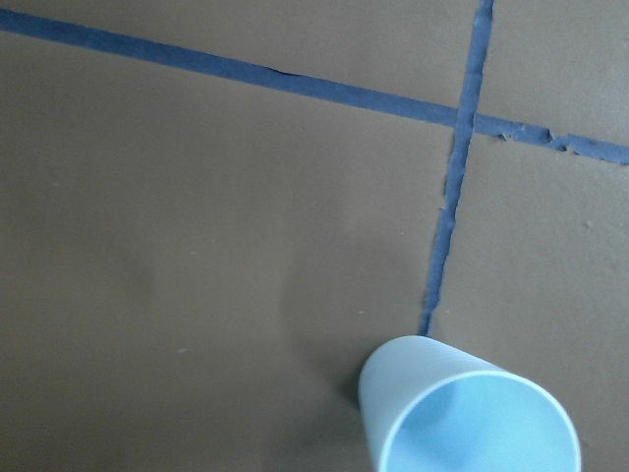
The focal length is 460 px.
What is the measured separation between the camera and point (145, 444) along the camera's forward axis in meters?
0.237

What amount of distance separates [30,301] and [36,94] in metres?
0.102

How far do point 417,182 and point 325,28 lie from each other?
92mm

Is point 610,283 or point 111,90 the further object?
point 610,283

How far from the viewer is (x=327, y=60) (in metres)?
0.233

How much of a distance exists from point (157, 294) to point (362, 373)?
11.5 centimetres

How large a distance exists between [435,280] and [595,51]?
0.151m

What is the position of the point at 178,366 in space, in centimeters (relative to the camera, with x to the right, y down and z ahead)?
(-7.1, 6.6, 23.7)

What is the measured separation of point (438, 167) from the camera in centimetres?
24.3

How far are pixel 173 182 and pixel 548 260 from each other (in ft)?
0.676

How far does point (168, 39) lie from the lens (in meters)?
0.225

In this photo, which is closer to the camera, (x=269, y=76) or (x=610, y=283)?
(x=269, y=76)

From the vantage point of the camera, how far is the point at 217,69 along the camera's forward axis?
22.8cm

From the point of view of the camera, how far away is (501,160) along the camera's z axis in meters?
0.246

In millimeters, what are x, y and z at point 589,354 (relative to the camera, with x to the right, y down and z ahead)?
(156, 66, 260)

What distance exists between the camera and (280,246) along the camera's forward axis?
0.238 meters

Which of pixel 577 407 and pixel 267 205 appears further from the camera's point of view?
pixel 577 407

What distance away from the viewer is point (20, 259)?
22.6 centimetres

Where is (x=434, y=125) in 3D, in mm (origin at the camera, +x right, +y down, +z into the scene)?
(63, -60, 241)

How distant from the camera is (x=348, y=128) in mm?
237
